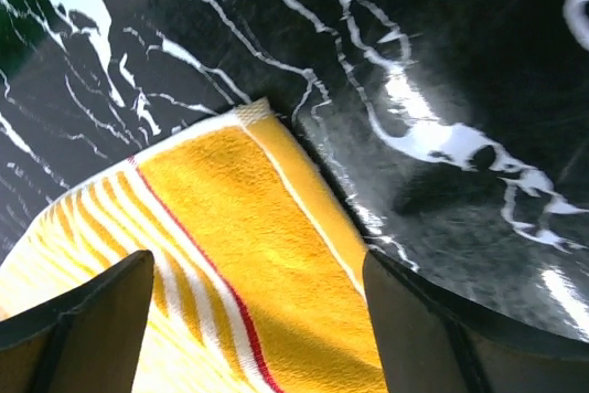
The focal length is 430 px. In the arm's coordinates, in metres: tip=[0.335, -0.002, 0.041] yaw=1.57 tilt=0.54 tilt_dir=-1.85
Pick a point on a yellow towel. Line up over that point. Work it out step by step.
Yellow towel: at (259, 365)
Going straight down, the gripper lands at: (295, 208)
Offset right in the image ≈ -0.007 m
Offset up in the image ≈ -0.099 m
Image right, in the arm's axes = (cos(yaw), sin(yaw)) = (cos(1.57), sin(1.57)) = (0.001, 1.000)
Image up, in the arm's axes = (-sin(yaw), cos(yaw)) = (-1.000, 0.001)
Move = offset right · image right + offset up · image up = -0.007 · (0.001, 1.000) + (-0.099) · (-1.000, 0.001) = (0.099, -0.007) m
New position = tip + move = (0.335, -0.002) + (0.099, -0.007) = (0.434, -0.009) m
Distance to move = √(0.099² + (-0.007)²) = 0.099 m
Lined up already (within 0.02 m)? 0.099 ≥ 0.02, so no
